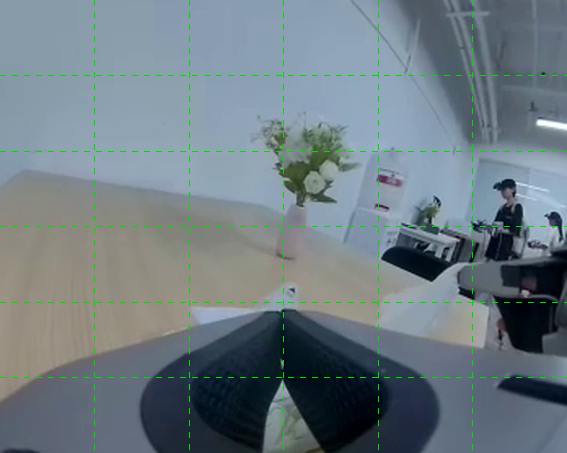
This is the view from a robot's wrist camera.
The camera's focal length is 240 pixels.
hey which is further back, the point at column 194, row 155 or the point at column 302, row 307 the point at column 194, row 155
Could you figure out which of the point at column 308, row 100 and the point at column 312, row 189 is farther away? the point at column 308, row 100
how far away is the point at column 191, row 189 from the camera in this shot ~939 mm
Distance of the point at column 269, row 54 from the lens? ~935 mm
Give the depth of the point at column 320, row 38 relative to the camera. ~1074 mm
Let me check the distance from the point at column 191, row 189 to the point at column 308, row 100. ~755 mm
